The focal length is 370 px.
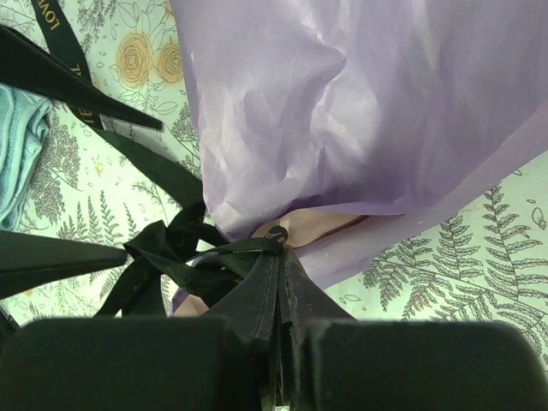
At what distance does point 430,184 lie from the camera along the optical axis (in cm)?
12.6

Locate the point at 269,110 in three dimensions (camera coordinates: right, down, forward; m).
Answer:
(-0.002, -0.039, 0.154)

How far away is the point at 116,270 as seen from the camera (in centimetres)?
31.5

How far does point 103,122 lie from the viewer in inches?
11.76

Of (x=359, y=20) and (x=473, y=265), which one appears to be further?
(x=473, y=265)

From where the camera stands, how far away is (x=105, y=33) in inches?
11.33

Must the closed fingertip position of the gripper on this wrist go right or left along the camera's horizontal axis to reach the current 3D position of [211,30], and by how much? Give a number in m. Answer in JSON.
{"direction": "left", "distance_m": 0.027}

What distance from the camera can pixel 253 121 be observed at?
0.16m

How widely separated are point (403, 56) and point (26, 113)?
332 mm

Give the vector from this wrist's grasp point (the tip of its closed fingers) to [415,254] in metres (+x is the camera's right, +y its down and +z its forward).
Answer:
(0.069, 0.005, 0.036)

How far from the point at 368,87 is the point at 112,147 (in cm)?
23.2

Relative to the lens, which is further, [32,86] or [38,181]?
[38,181]

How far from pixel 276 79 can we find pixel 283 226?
0.06 metres

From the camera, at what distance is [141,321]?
3.4cm

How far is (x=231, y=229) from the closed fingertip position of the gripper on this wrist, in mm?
36

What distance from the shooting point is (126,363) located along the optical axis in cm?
3.1

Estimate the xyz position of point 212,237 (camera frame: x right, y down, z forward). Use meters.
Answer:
(-0.031, 0.017, 0.191)

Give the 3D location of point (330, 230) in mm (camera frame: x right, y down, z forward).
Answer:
(24, 11, 156)

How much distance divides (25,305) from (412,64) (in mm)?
461

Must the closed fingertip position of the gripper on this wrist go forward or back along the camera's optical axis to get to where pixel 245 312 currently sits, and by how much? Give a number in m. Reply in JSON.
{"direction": "back", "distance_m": 0.068}

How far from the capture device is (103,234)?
1.046 feet

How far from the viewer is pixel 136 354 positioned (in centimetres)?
3.2

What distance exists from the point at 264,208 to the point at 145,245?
62 mm

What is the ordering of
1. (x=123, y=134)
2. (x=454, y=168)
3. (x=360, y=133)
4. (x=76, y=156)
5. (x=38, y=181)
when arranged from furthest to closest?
(x=38, y=181) > (x=76, y=156) > (x=123, y=134) > (x=360, y=133) > (x=454, y=168)

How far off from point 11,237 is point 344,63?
161 mm

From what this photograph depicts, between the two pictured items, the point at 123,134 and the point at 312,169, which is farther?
the point at 123,134

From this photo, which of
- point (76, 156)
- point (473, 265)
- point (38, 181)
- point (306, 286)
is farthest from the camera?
point (38, 181)
